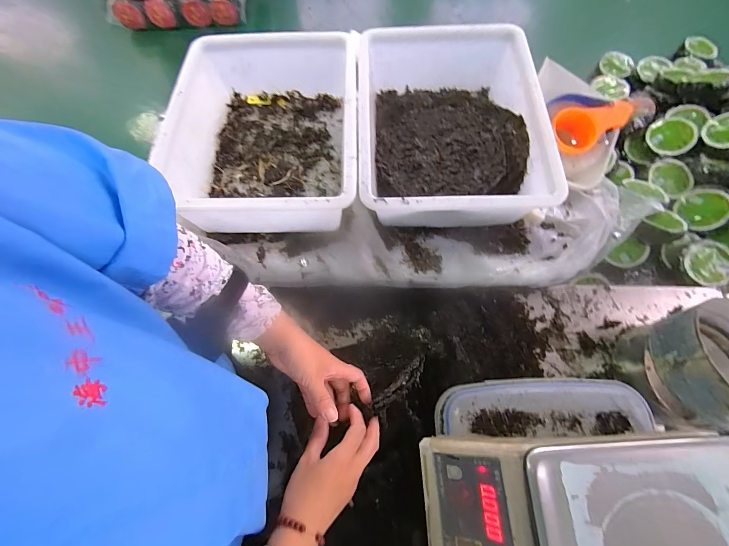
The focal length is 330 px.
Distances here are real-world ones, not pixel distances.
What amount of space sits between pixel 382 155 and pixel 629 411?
1.726 ft

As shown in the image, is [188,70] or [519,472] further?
[188,70]

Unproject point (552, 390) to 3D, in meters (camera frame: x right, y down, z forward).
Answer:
(0.277, 0.173, 0.483)

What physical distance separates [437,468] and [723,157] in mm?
1703

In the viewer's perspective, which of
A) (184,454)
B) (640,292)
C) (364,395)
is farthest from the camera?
(640,292)

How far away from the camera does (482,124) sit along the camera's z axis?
547 mm

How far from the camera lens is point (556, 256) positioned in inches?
21.07

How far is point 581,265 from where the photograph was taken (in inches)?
21.16

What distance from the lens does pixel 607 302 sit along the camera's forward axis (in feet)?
2.249

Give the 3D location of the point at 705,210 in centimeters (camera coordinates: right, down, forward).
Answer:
(127.8, -23.6, 123.3)

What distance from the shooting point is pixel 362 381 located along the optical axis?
438 mm

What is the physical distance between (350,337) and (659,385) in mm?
593

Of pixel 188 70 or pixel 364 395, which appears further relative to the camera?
pixel 188 70

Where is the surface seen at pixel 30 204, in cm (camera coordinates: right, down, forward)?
(-20.2, -4.1, 19.9)

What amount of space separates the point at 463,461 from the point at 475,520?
59mm

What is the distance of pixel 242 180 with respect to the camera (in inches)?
22.60

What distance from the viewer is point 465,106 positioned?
1.865ft

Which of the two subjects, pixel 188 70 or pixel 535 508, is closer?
pixel 535 508

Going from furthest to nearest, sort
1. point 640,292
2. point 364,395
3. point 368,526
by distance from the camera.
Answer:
point 640,292
point 368,526
point 364,395

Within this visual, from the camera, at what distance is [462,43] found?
59.3 cm

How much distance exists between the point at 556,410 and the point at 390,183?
415mm

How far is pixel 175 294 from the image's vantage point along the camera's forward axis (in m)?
0.336

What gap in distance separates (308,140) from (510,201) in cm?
37.0
